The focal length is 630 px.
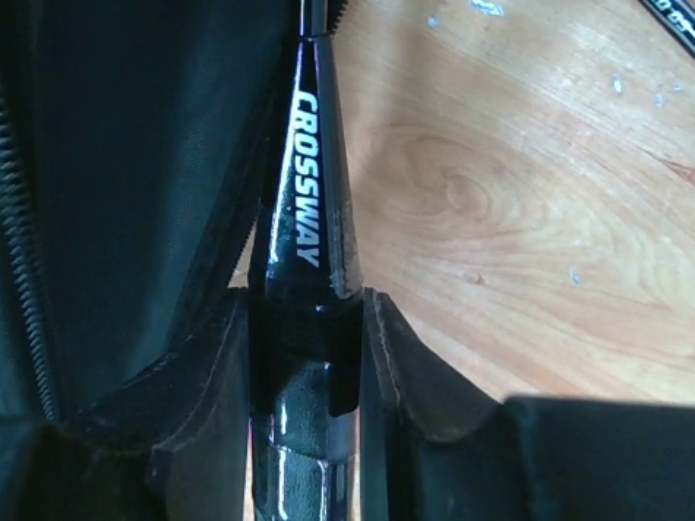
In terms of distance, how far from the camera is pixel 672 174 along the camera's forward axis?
0.167 m

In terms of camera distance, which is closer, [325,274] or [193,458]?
[193,458]

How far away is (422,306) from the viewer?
0.196 meters

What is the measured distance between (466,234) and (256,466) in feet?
0.288

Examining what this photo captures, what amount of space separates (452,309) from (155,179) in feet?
0.327

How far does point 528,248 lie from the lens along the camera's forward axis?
18.2 centimetres

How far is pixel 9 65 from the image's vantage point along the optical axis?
0.553ft

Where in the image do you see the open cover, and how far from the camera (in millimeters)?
(114, 135), 184 millimeters

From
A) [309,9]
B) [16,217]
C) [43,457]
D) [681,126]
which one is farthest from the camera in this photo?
[16,217]

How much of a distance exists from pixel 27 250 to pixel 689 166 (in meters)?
0.189

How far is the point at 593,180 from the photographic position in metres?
0.171

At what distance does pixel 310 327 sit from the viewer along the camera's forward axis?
0.419ft

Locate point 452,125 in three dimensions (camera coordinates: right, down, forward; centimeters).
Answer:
(2.8, -3.7, 17.0)

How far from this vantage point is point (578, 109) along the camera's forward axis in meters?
0.164

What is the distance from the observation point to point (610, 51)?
0.157 m

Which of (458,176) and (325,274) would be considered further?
(458,176)

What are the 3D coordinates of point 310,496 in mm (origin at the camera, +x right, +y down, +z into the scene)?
(-8, 51, 137)

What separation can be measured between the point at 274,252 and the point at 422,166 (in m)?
0.066

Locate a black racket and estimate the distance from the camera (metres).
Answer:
(306, 193), 0.125 metres
